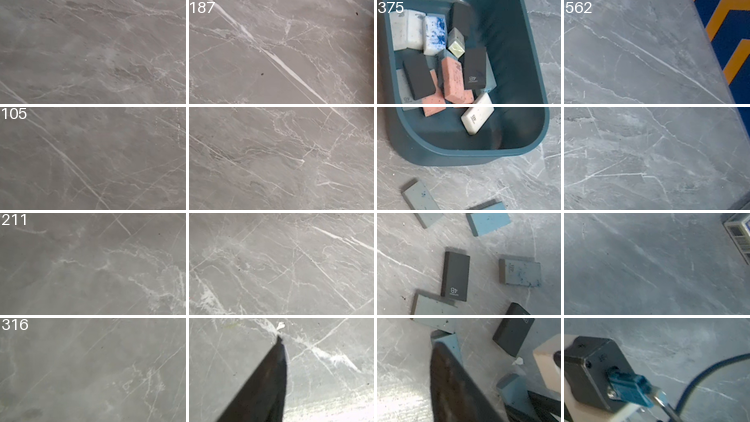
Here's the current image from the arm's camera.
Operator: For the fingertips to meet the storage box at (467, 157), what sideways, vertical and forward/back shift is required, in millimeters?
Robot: Right by 99 millimetres / up by 5 millimetres / forward by 185 millimetres.
